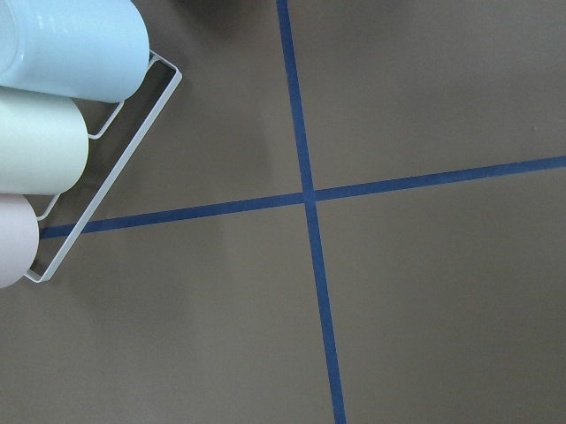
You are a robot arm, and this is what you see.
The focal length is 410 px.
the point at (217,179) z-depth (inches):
14.6
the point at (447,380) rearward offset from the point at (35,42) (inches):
5.5
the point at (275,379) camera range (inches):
14.5
